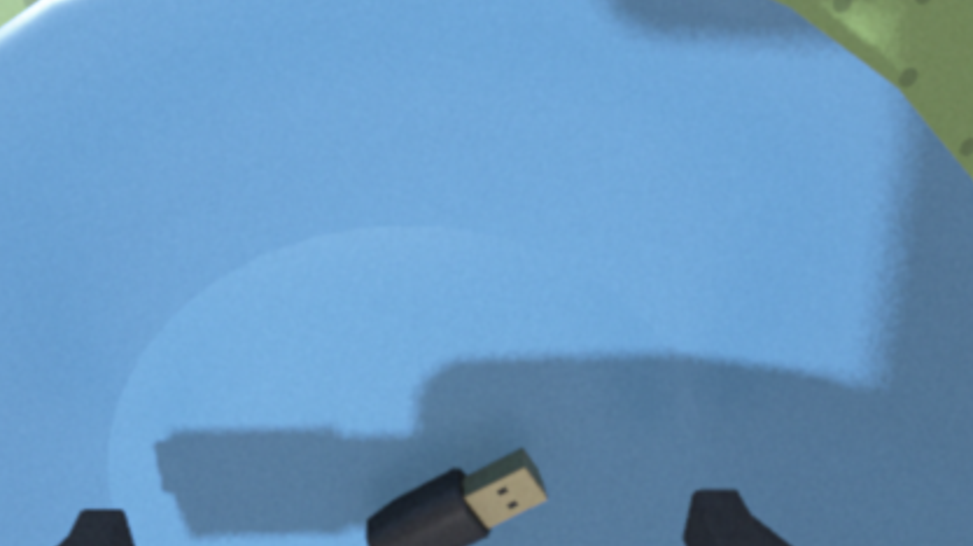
> Please state the horizontal and vertical adjustment that aligns the gripper's axis with the plate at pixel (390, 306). Answer in centimetres. No need to be exact.
0 left, 3 up
> Need depth of the plate from the camera. Answer in centimetres. No need to be exact.
12
> Gripper needs to go left or right to reach the spot at pixel (17, 451)?
left
> Lining up with the spot at pixel (465, 194) — what's the left/right and up/down move for the gripper? Answer in centimetres. No need to be exact.
1 right, 5 up
